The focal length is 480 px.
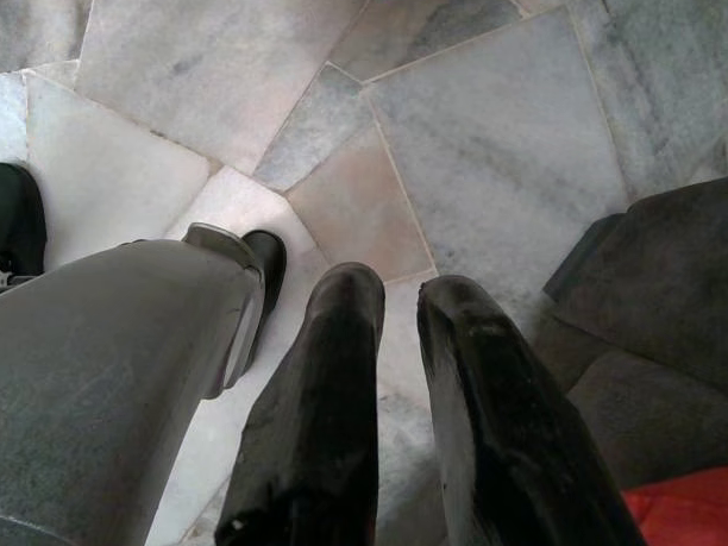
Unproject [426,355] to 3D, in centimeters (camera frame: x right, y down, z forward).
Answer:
(1.2, 1.6, 9.5)

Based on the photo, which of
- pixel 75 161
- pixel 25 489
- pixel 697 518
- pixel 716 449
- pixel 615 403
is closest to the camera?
pixel 25 489

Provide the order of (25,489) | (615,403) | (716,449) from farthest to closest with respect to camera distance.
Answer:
(615,403), (716,449), (25,489)

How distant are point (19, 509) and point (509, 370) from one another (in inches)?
3.57

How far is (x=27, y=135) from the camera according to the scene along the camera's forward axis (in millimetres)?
572

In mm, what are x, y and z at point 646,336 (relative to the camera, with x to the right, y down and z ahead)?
(244, 55, 410)

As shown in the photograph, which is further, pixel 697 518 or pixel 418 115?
pixel 418 115

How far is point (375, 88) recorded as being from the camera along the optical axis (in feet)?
1.996

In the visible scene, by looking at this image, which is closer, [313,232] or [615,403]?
[615,403]

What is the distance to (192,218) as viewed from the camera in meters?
0.605

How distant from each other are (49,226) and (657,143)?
2.671ft

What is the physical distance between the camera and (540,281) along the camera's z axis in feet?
2.197

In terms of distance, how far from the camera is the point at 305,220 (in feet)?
2.037

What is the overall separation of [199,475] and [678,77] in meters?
0.853

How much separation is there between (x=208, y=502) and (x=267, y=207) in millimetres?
407

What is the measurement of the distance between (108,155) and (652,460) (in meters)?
0.631

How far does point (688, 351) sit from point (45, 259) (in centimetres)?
69.3

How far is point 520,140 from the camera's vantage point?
2.082ft

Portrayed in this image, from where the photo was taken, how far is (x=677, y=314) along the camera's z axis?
398 mm

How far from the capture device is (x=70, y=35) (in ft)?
1.852

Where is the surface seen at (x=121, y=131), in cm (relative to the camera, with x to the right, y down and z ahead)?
(-29.7, -17.4, 58.3)

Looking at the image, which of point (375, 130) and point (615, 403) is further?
point (375, 130)

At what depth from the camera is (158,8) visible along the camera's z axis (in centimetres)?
56.8
